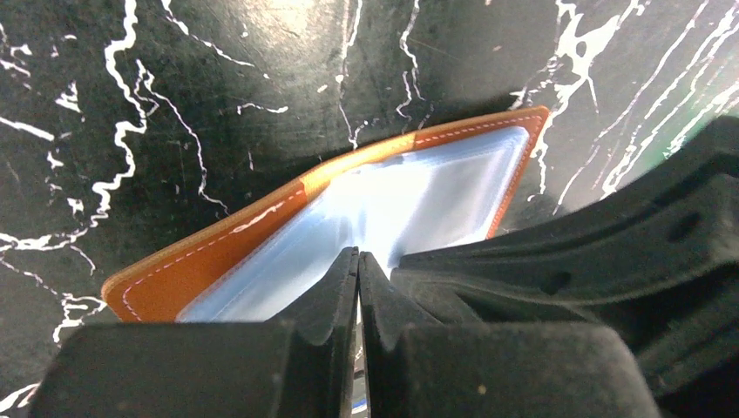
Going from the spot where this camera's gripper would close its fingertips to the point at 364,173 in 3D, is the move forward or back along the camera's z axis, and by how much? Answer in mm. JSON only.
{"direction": "back", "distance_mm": 24}

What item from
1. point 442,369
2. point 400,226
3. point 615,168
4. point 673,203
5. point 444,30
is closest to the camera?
point 442,369

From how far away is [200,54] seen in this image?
82mm

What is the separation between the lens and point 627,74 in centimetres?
16.3

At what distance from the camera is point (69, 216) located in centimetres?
9.5

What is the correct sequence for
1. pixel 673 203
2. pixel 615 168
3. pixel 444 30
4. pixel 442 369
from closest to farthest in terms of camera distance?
1. pixel 442 369
2. pixel 673 203
3. pixel 444 30
4. pixel 615 168

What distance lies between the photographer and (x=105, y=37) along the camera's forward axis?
7.2cm

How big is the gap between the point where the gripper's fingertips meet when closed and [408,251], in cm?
2.9

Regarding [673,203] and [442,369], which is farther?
[673,203]

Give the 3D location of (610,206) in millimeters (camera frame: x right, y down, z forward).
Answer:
(72, -2, 108)

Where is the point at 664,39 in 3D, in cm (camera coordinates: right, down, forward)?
(12.7, -7.3, 15.7)

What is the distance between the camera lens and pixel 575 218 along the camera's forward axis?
0.119 m

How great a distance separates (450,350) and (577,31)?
0.462 ft

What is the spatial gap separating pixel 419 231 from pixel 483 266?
3.8 centimetres

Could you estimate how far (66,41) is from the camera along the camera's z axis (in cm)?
7.0

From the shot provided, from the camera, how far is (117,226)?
0.103m

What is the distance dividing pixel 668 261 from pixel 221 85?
10.3cm

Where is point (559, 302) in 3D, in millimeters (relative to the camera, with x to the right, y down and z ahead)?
(51, 23, 97)

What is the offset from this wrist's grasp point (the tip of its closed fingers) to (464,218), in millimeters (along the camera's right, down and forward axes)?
(47, -15, 17)

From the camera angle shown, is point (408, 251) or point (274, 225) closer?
point (274, 225)

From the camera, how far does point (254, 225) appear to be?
0.371 feet

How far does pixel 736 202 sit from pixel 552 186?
0.146 meters

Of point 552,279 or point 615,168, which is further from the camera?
point 615,168

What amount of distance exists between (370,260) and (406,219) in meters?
0.029

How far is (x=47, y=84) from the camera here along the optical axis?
0.241 ft

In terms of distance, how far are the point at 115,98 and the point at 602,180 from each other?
0.849 feet

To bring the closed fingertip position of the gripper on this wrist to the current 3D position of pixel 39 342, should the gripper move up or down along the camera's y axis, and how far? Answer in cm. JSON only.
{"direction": "down", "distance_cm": 2.4}
